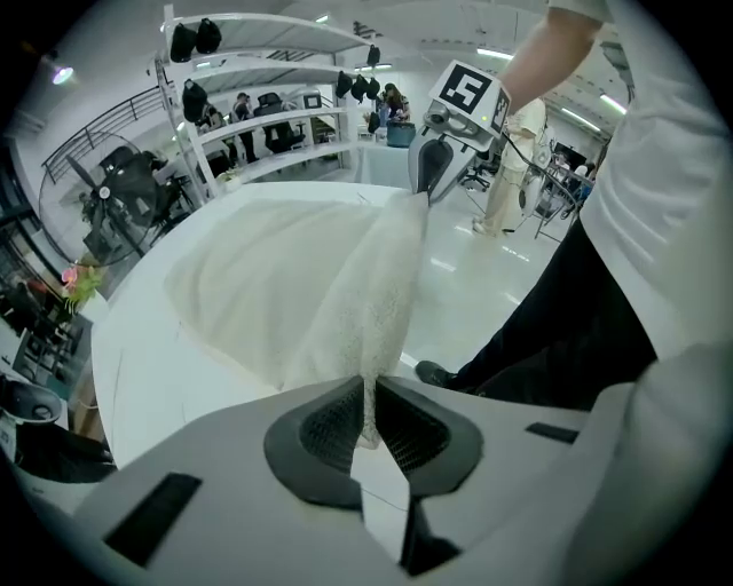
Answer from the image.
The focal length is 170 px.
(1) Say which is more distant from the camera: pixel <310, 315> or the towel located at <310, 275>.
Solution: I'd go with the towel located at <310, 275>.
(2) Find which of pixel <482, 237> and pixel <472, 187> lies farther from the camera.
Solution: My answer is pixel <472, 187>.
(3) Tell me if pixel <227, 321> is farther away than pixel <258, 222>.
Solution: no
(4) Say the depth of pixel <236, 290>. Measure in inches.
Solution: I'd estimate 7.5 inches.
